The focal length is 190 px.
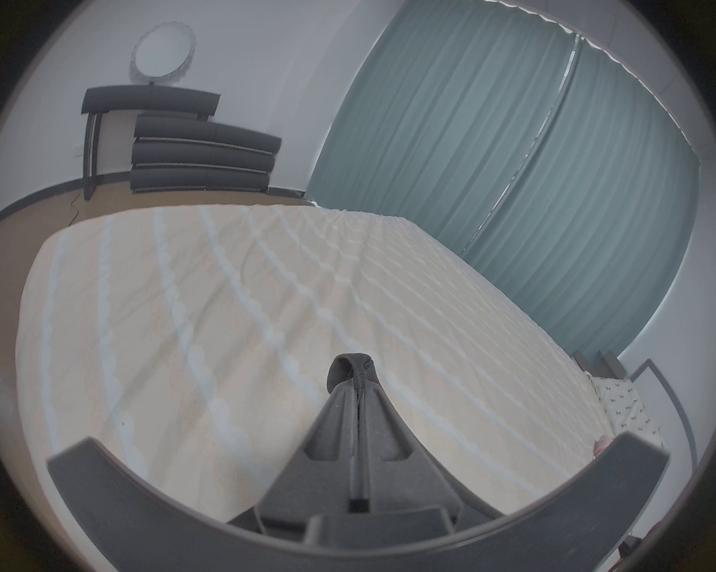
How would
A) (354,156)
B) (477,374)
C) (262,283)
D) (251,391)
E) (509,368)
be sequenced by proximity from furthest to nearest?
1. (354,156)
2. (509,368)
3. (477,374)
4. (262,283)
5. (251,391)

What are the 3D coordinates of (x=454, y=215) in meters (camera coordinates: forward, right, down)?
(1.271, 0.705, -0.519)

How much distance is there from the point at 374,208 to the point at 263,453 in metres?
1.753

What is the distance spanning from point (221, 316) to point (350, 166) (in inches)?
74.55

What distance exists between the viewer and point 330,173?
5.912 ft

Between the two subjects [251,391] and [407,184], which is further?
[407,184]

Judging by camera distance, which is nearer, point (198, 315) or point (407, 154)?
point (198, 315)

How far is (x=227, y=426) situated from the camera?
0.343 feet

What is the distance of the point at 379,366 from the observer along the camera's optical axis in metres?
0.210

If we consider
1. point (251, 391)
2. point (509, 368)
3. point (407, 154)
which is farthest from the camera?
point (407, 154)

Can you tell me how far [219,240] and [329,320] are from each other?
0.671 feet

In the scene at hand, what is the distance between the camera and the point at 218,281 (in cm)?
20.1

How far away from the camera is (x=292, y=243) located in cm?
34.2

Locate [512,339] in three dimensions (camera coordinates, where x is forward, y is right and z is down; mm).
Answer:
(472, 463, 159)

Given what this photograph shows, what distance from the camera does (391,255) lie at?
515 mm

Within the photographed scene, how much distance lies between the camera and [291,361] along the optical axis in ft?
0.569

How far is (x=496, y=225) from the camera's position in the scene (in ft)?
3.690

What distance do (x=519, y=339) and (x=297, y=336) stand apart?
2.237 ft

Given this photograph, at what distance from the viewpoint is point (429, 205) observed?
136.2 cm

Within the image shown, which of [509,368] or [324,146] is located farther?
[324,146]

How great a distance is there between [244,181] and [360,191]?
1.050 metres

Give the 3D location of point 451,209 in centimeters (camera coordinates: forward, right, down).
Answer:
(127.5, 68.4, -55.9)

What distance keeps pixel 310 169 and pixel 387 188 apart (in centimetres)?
94.6
